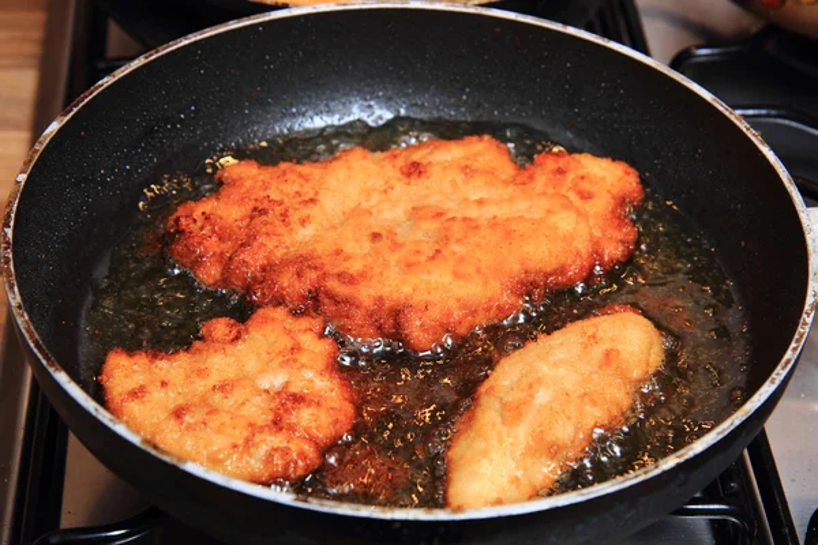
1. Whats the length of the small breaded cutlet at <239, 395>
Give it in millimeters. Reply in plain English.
In real life, the small breaded cutlet at <239, 395> is about 83 millimeters long.
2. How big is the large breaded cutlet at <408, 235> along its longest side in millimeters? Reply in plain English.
Judging from the image, the large breaded cutlet at <408, 235> is about 172 millimeters long.
